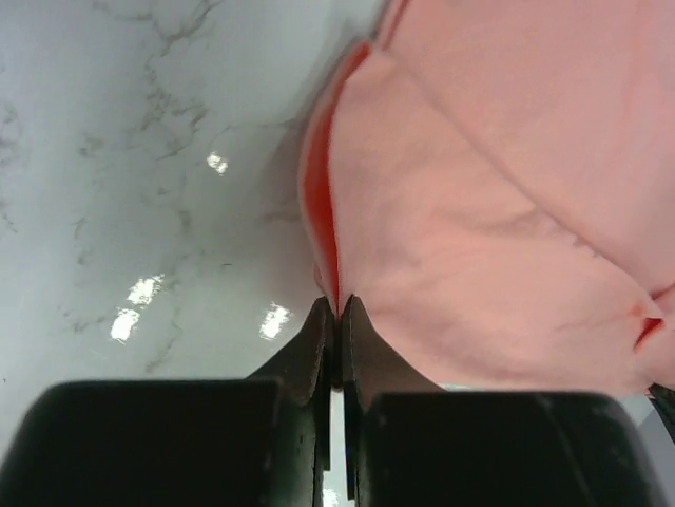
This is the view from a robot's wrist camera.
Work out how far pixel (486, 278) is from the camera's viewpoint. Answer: about 23.7 centimeters
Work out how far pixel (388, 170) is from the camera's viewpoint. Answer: about 17.0 centimeters
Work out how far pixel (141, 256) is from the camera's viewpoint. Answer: about 13.5 centimeters
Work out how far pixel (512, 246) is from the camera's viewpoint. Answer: about 23.3 centimeters
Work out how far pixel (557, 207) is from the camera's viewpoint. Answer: about 24.5 centimeters
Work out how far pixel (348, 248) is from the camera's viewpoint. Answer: about 17.3 centimeters
